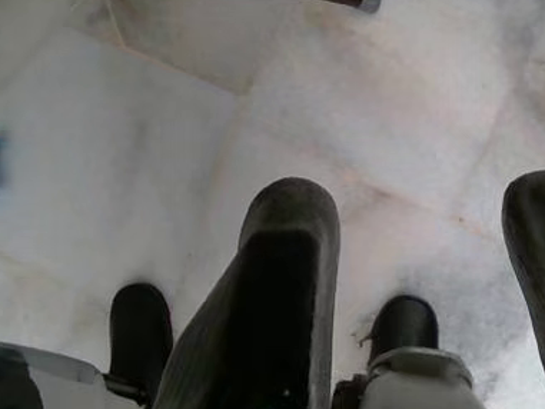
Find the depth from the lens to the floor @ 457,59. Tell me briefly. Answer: Looks like 0.620 meters.
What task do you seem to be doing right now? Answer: No particular task is clear, as nothing is plainly being held or worked on.
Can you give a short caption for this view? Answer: Dark rounded tips above pale, marbled tiles
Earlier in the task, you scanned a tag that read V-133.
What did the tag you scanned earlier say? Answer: The tag you scanned earlier read V-133.
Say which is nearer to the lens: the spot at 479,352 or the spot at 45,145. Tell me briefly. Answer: Closer: the spot at 479,352
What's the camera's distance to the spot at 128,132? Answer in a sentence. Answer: I'd say 0.686 meters.
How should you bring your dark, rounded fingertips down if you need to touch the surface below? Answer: Lower them slowly and gently, since the surface looks hard and could scuff the tips.
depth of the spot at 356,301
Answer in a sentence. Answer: The depth is 0.624 meters.
